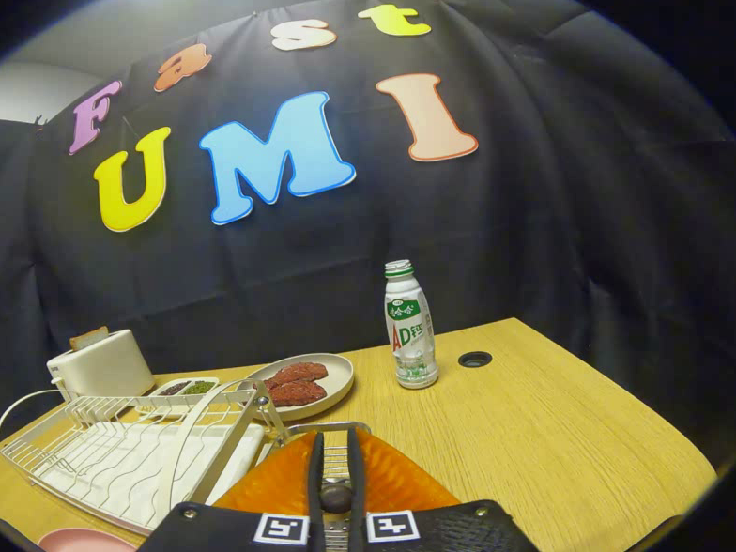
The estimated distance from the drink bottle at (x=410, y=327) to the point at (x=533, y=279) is 40.8 cm.
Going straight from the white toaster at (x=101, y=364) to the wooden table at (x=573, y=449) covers 74.2 cm.
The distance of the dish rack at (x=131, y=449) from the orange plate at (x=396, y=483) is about 42.6 cm.
